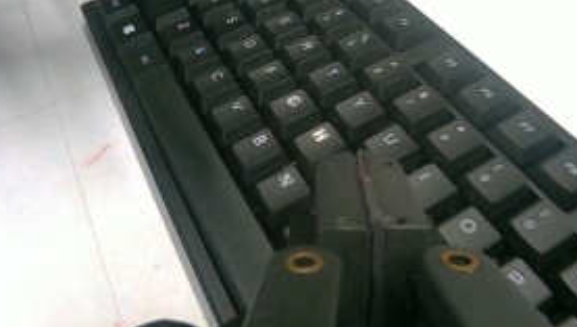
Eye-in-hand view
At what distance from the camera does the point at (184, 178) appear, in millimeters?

about 154 mm

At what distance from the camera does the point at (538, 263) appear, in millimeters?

about 121 mm

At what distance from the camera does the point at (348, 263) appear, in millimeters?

about 77 mm

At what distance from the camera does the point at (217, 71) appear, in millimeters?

about 179 mm

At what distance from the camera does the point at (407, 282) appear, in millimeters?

about 76 mm

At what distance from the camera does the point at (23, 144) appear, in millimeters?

about 193 mm

